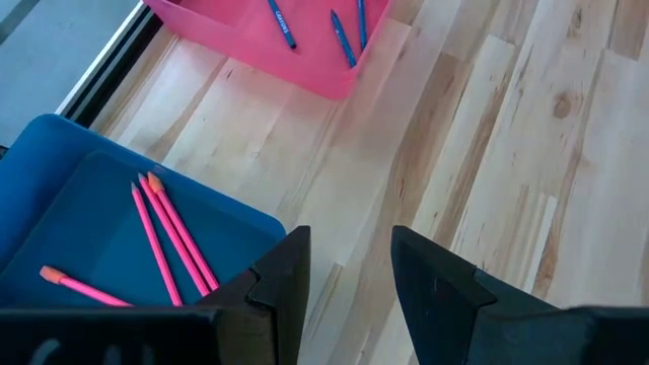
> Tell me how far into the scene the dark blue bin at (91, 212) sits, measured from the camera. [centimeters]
It's about 33.5 cm away.
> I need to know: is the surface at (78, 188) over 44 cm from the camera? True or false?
false
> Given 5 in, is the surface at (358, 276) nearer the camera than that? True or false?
false
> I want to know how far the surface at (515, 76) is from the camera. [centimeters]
38.6 cm, roughly.
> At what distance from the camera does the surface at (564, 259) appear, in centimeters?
Around 33.1 cm.
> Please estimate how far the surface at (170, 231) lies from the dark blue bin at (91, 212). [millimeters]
I'd say 88 mm.
